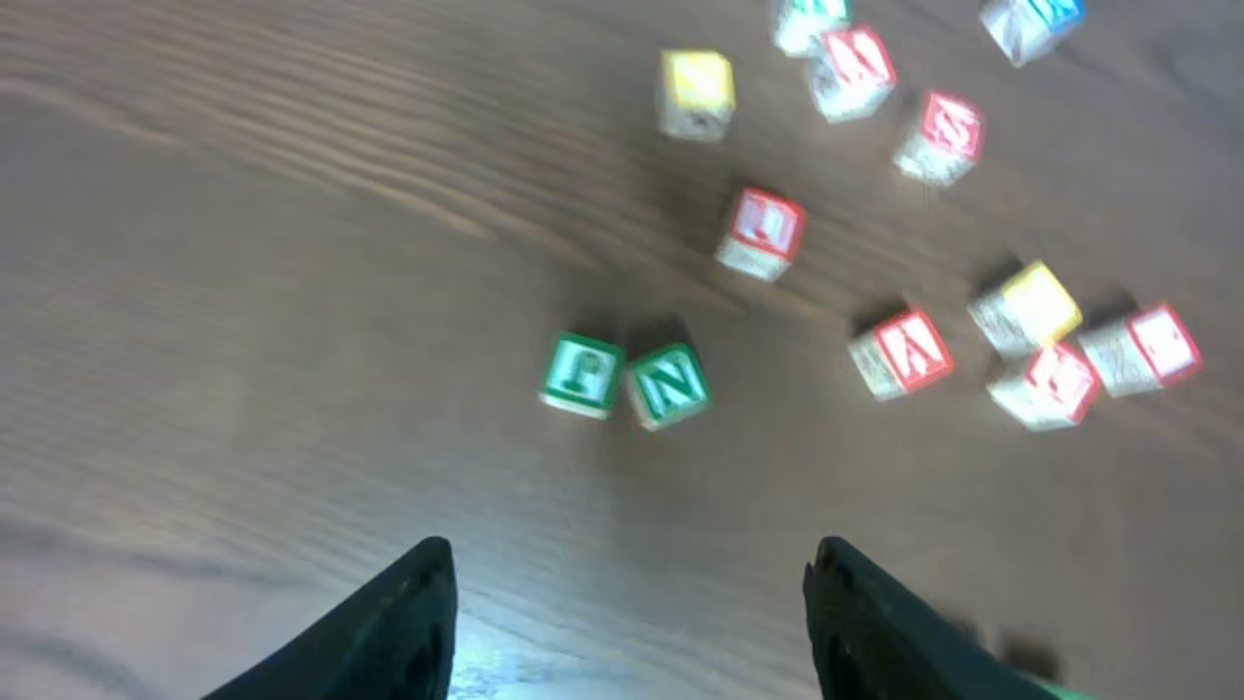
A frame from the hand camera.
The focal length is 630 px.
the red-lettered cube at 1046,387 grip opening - 4 cm
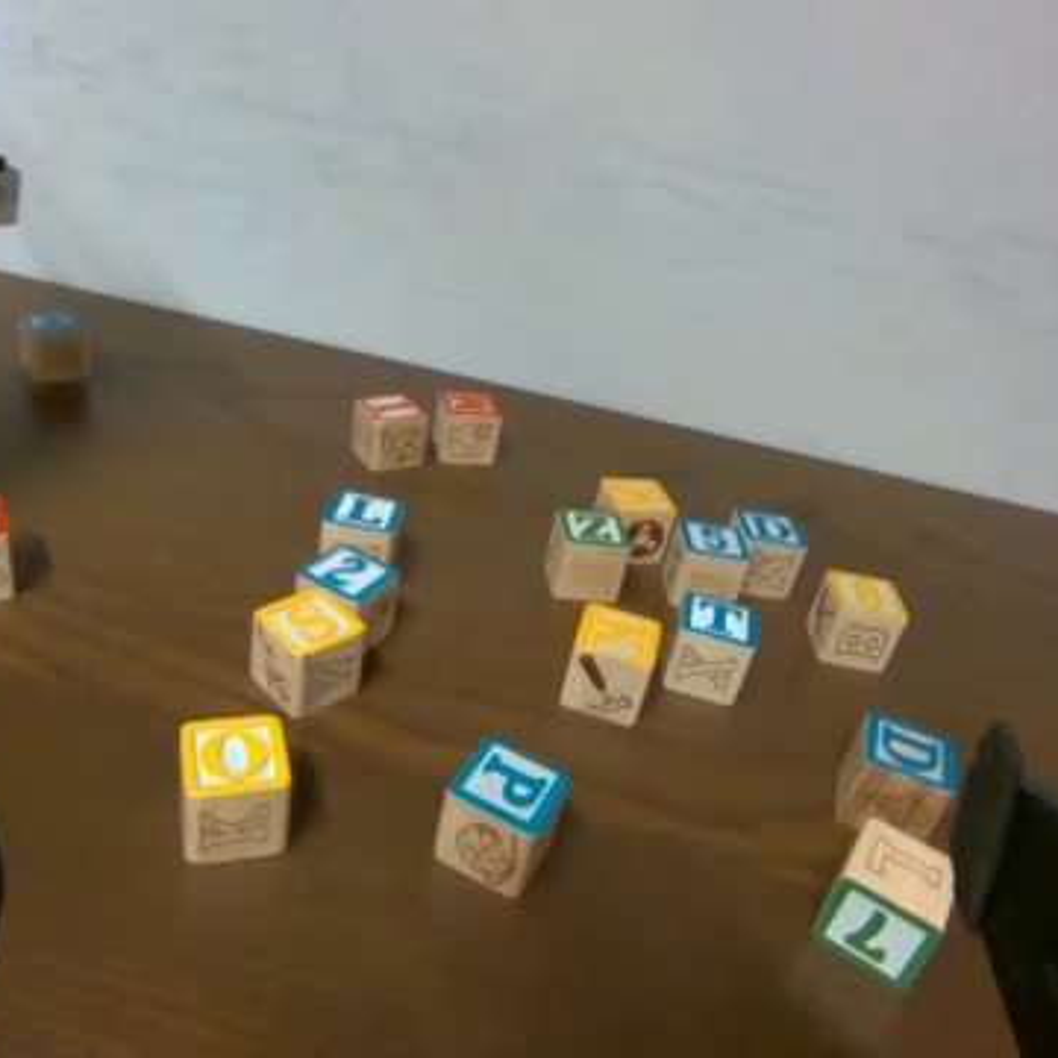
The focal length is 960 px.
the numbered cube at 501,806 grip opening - 3 cm
